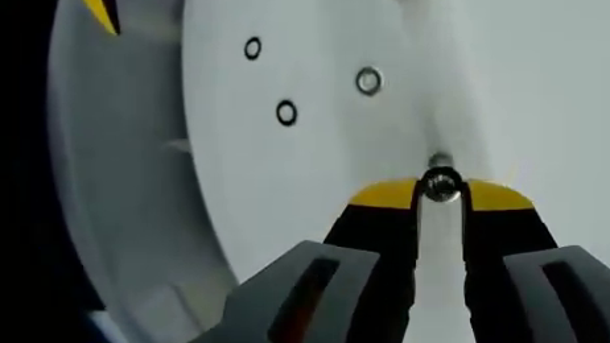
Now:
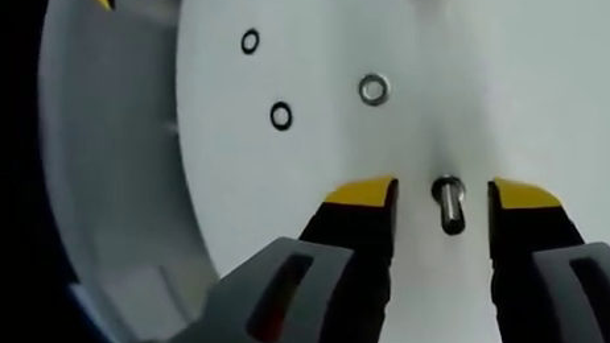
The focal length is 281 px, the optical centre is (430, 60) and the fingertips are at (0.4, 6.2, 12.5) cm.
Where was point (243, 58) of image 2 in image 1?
[247, 64]
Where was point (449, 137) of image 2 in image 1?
[440, 123]
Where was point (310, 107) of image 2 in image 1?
[313, 103]
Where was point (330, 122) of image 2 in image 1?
[332, 115]
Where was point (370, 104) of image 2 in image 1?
[366, 95]
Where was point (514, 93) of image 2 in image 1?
[495, 79]
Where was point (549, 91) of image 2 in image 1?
[528, 76]
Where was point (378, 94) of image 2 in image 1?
[373, 85]
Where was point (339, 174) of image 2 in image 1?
[345, 168]
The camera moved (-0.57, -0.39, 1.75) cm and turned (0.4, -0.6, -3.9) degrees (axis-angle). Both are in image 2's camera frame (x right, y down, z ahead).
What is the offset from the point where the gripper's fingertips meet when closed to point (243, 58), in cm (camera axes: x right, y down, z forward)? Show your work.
Match in image 1: (247, 64)
Lens distortion: too large to triangulate
Depth by eye: about 17.1 cm
Right of the camera: about -13.6 cm
Down from the camera: about -0.1 cm
From the fingertips = (right, down, depth) - fingertips = (-13.6, -0.1, 17.1) - (0.4, 6.2, 12.5) = (-14.0, -6.3, 4.6) cm
Between the fingers? no
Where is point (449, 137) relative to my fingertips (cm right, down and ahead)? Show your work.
Match in image 1: (440, 123)
Lens distortion: too large to triangulate
Depth by eye: about 15.7 cm
Right of the camera: about 1.1 cm
Down from the camera: about 4.5 cm
From the fingertips = (right, down, depth) - fingertips = (1.1, 4.5, 15.7) - (0.4, 6.2, 12.5) = (0.7, -1.7, 3.2) cm
Between the fingers? no
